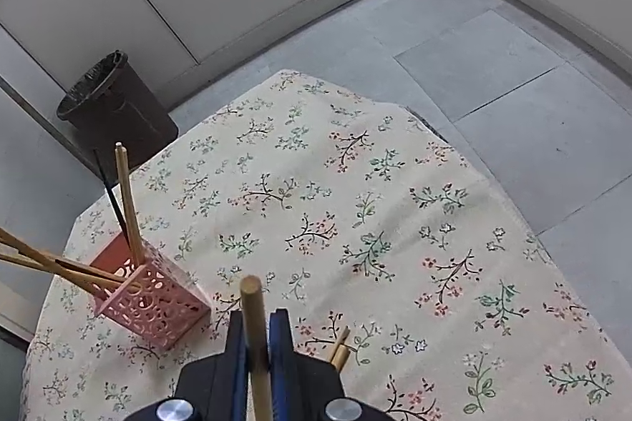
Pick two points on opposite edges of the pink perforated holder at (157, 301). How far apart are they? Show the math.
Actual span ≈ 12.1 cm
Edge pixels: (95, 258), (188, 330)
Apparent span = √((188 - 95)² + (330 - 258)²) = 118 px
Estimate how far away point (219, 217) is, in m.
0.511
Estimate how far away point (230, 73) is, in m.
1.346
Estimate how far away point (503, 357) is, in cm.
26.5
